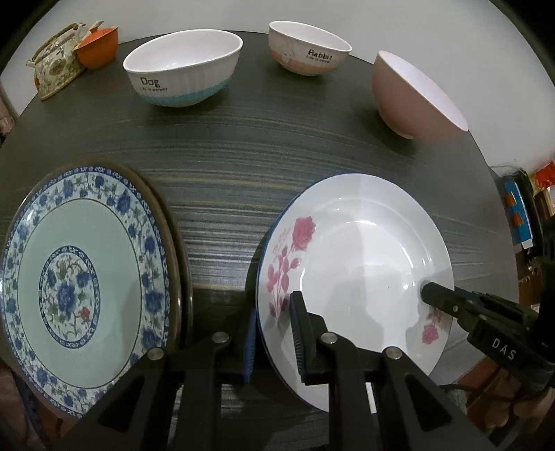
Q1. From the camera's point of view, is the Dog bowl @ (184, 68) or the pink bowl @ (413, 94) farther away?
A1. It's the pink bowl.

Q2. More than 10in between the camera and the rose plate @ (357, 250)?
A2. no

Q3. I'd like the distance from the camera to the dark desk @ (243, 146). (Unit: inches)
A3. That's 6.3in.

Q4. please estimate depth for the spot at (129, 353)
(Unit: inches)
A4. Roughly 3.6in.

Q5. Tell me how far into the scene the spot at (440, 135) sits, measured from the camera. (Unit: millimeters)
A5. The spot at (440, 135) sits about 168mm away.

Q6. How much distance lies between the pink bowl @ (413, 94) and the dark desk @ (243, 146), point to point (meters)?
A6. That's roughly 0.178m.

